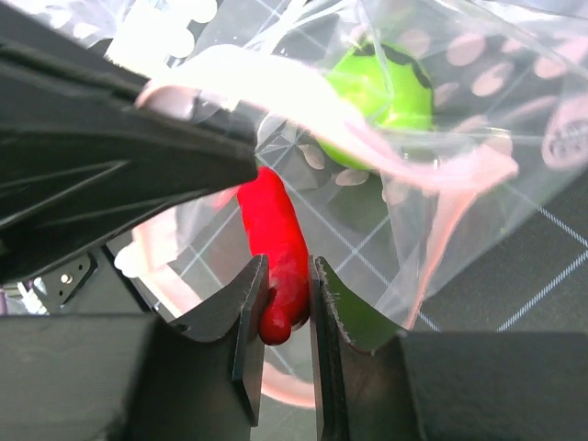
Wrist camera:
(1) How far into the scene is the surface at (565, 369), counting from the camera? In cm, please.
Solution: 3.1
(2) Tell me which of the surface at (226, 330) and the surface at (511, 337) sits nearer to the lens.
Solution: surface at (511, 337)
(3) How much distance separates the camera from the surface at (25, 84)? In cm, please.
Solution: 6.8
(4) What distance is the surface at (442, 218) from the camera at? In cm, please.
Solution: 26.0
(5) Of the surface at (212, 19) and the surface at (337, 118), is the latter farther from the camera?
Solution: No.
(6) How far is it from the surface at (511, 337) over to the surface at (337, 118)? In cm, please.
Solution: 6.1
